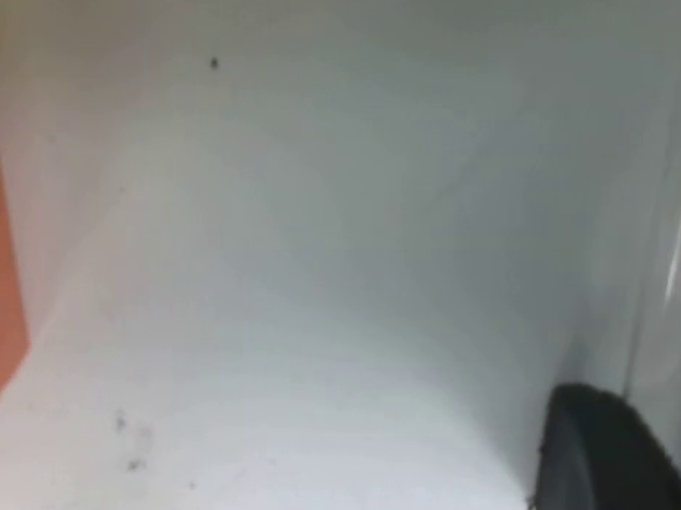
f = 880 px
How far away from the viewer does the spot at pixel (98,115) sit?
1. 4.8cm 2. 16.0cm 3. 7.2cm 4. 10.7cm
4
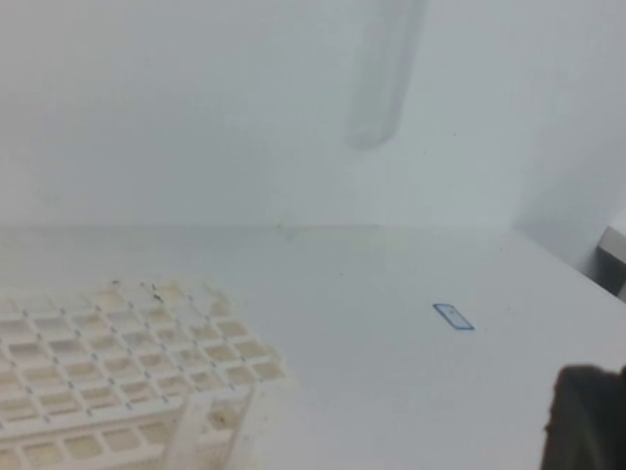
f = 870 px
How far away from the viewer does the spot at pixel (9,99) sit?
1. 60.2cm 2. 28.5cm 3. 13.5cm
1
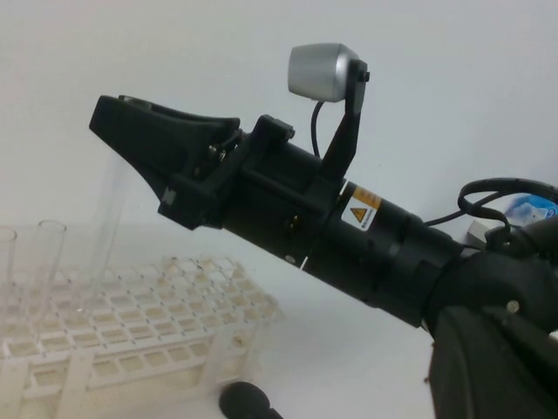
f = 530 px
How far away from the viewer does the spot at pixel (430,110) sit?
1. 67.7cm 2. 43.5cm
1
